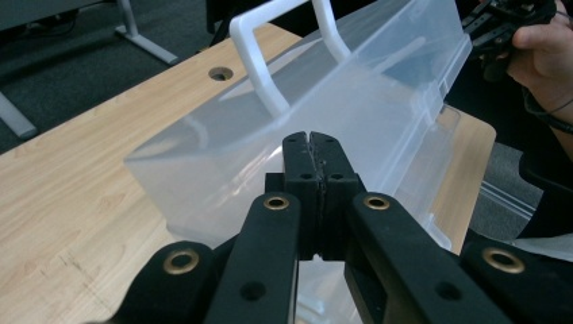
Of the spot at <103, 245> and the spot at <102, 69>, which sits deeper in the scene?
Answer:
The spot at <102, 69>
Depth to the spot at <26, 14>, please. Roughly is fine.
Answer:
Approx. 52 inches
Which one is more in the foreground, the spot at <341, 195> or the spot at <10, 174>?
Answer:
The spot at <341, 195>
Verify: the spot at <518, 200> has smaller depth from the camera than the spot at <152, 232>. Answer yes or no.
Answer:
No
